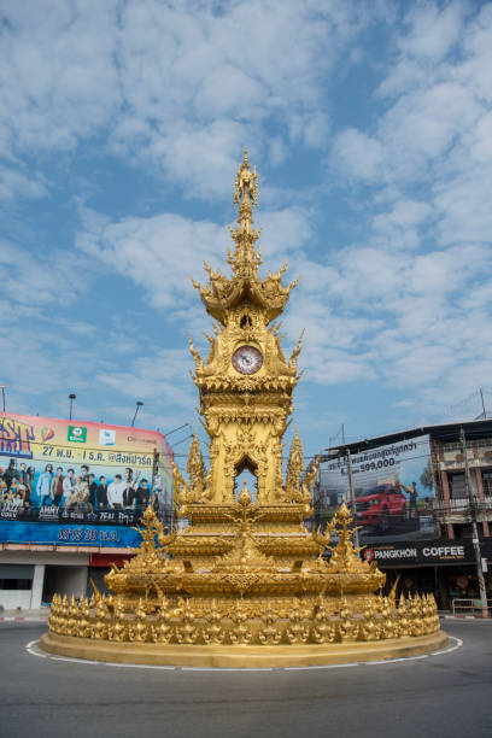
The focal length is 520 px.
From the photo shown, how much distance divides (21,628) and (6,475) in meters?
25.5

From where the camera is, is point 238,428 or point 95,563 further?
point 95,563

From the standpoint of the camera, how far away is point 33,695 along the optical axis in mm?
8188

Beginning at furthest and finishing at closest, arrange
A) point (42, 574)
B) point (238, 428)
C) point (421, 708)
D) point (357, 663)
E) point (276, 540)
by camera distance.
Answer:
point (42, 574) → point (238, 428) → point (276, 540) → point (357, 663) → point (421, 708)

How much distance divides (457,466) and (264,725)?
42080mm

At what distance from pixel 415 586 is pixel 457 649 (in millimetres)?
26844

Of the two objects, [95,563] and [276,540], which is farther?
[95,563]

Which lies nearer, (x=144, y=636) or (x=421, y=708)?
(x=421, y=708)

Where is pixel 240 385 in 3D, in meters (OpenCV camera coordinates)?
(-0.21, 0.62, 20.05)

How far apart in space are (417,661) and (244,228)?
17.5 m

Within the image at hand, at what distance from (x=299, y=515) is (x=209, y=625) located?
22.9 ft

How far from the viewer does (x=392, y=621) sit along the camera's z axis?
12.7 metres

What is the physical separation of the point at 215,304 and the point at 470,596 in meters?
27.6

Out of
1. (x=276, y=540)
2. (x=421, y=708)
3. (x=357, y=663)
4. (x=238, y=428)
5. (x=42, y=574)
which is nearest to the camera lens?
(x=421, y=708)

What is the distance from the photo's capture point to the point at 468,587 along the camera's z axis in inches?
1391

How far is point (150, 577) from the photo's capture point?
14.3 metres

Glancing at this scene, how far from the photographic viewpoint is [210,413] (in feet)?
66.1

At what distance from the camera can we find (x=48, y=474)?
46469 millimetres

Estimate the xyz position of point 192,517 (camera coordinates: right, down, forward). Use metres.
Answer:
(-1.85, 5.14, 18.08)

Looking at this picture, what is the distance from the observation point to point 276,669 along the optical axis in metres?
10.6

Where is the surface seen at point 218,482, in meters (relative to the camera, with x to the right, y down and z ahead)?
(-0.99, 4.15, 19.08)

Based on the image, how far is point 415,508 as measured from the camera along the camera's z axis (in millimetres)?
46000

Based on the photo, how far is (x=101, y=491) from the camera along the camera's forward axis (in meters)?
48.3
